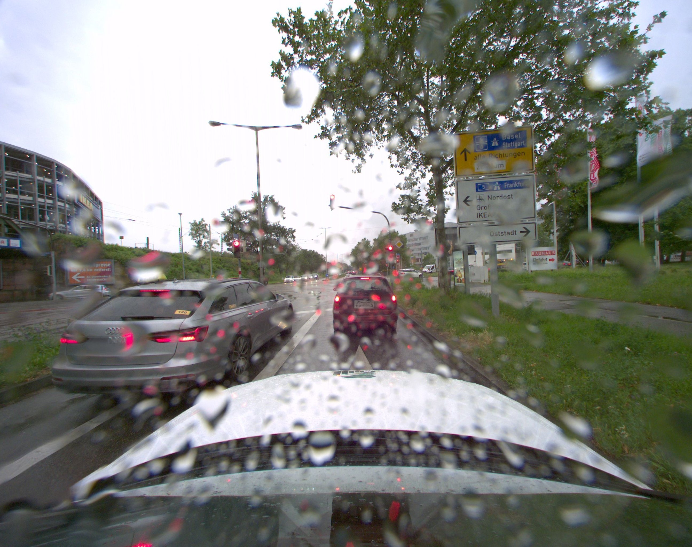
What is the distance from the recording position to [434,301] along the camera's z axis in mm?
10057

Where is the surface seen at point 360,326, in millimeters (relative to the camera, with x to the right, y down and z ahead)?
(226, 1272, 6160)

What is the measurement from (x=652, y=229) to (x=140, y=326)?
45.2 ft

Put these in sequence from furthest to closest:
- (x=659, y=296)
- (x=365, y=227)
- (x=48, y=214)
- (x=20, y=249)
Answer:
1. (x=48, y=214)
2. (x=20, y=249)
3. (x=365, y=227)
4. (x=659, y=296)

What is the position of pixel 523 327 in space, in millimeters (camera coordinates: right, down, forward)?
(3858, 1222, 5780)

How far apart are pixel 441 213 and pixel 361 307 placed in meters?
3.37

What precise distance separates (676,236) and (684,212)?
1.34 metres

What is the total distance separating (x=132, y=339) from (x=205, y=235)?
4992cm

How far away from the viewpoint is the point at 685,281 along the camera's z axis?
10.9 m

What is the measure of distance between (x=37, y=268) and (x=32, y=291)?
2370mm

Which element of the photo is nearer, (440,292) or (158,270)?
(440,292)

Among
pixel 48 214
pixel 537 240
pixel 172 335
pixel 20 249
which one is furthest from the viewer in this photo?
pixel 48 214

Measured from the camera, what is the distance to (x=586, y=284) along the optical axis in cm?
1276

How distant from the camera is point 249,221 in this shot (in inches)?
2564

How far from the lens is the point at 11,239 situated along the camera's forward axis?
25.2m

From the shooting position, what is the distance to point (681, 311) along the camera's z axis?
23.1 feet

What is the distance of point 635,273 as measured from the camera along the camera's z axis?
15.6m

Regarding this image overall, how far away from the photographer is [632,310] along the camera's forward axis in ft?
24.6

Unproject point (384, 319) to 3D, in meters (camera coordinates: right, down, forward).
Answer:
(0.79, 1.10, 6.14)

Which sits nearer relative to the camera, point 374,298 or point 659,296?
point 374,298

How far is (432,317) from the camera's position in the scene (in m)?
7.33

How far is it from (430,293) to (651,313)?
6264 millimetres

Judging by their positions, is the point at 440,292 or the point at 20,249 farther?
the point at 20,249
